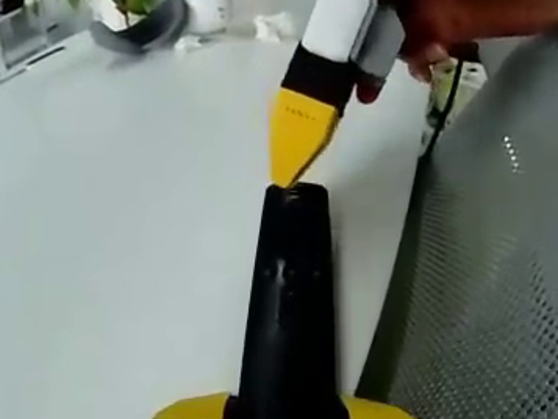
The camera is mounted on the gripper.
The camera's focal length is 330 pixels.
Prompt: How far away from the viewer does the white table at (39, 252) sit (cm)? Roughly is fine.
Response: 18 cm

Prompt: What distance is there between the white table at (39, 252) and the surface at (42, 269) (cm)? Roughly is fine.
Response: 2 cm

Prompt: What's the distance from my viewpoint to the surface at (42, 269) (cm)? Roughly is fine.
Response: 17 cm

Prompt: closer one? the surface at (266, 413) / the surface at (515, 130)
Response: the surface at (266, 413)

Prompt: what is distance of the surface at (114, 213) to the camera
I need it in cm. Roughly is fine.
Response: 20 cm

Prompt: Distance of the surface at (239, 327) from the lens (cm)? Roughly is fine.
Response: 14 cm

